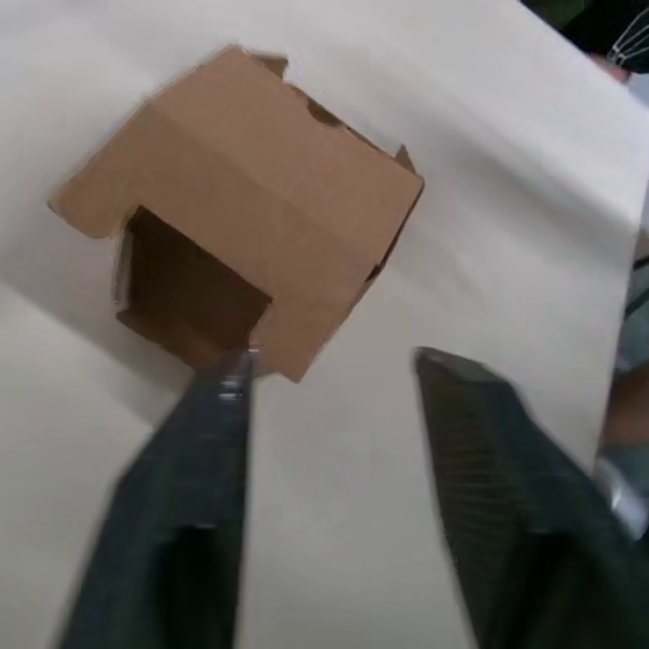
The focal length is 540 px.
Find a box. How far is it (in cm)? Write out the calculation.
Position in the image: (257, 212)
Edges: (121, 127), (354, 305)
Span in the image = √((354 − 121)² + (305 − 127)²) = 293 px
Physical span ≈ 7.6 cm
Distance from the camera = focal length × physical span / span in the image = 540 × 7.6 / 293 = 14.0 cm
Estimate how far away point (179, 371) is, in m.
0.166
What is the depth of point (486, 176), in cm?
33.5
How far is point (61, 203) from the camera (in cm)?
13.2
